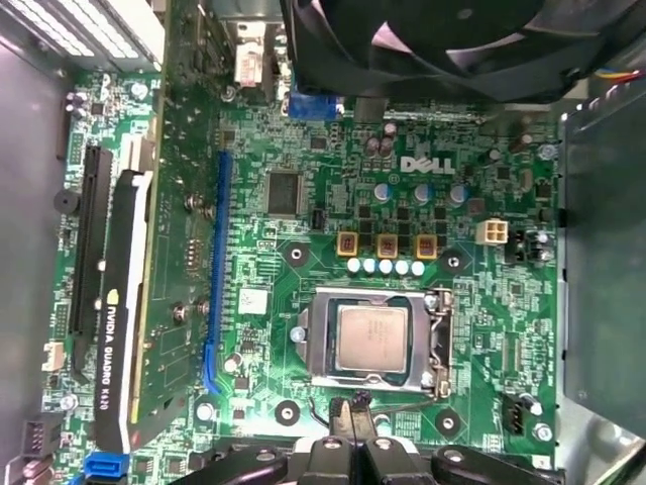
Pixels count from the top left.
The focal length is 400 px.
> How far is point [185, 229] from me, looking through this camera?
5.8 in
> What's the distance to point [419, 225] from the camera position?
7.6 in
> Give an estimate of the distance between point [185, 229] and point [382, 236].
3.4 in
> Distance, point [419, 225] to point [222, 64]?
4.6 in
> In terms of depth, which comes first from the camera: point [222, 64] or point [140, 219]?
point [140, 219]
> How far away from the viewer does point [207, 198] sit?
6.7 in
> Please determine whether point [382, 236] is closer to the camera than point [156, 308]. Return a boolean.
false
